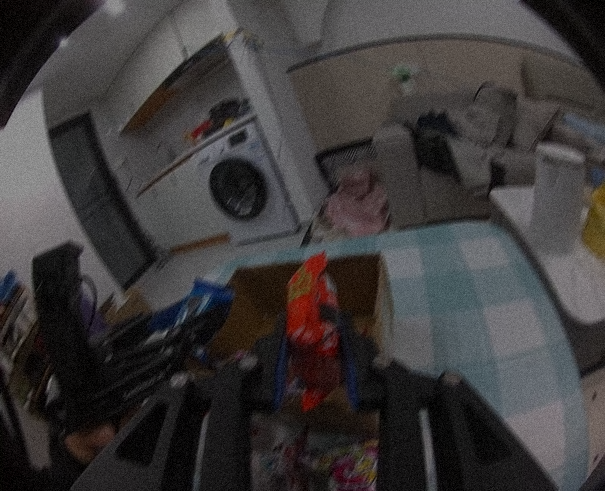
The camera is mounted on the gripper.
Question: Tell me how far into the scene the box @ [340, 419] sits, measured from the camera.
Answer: 16 centimeters

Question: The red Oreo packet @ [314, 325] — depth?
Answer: 10 centimeters

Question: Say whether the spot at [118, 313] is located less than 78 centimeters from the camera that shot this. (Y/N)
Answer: N

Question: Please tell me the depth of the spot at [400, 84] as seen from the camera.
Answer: 138 centimeters

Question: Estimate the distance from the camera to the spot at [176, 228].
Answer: 239 centimeters

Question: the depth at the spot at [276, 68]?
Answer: 138 centimeters

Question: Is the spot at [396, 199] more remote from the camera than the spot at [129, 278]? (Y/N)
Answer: N

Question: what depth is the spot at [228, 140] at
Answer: 151 centimeters

